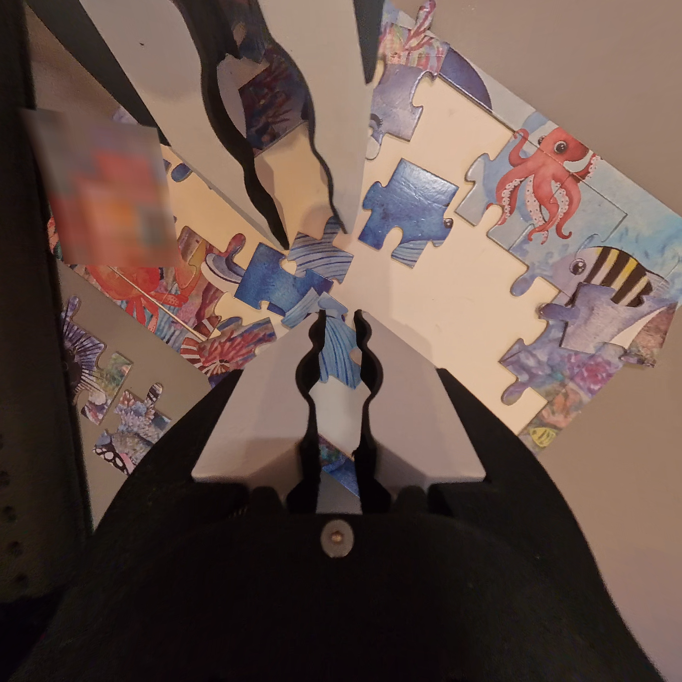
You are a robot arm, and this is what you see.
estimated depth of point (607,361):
5.9 in.
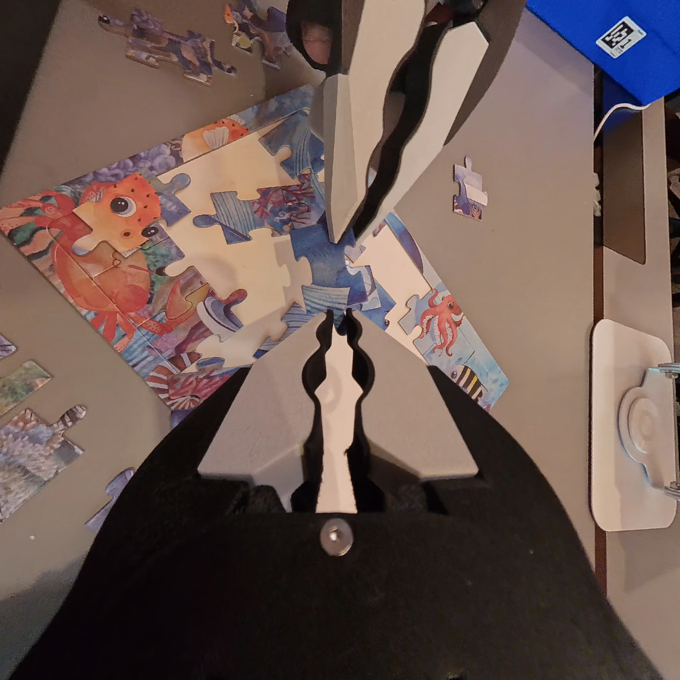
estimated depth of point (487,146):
11.3 in.
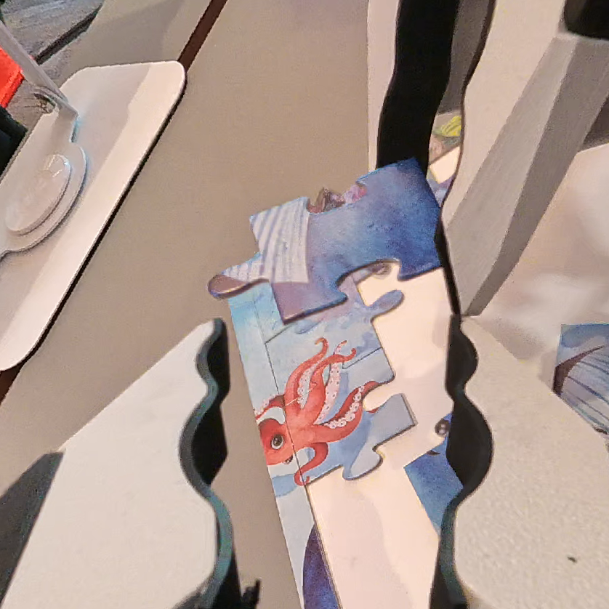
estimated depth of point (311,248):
5.9 in.
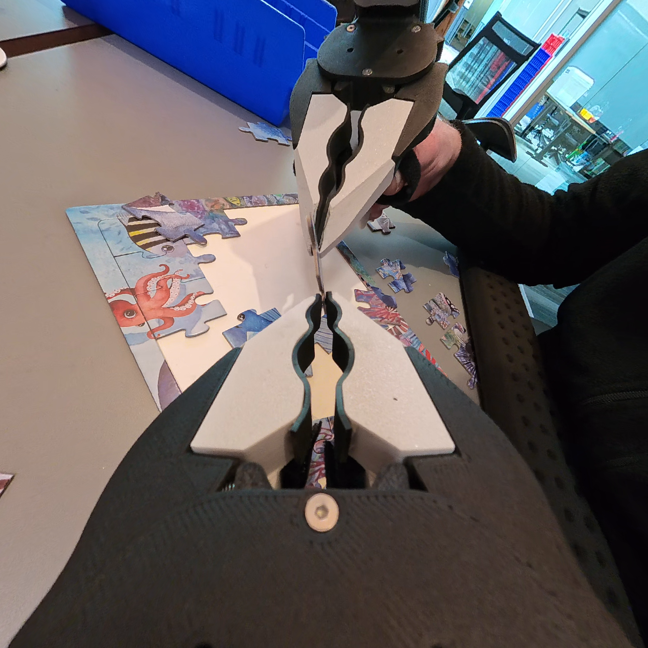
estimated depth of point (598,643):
1.5 in.
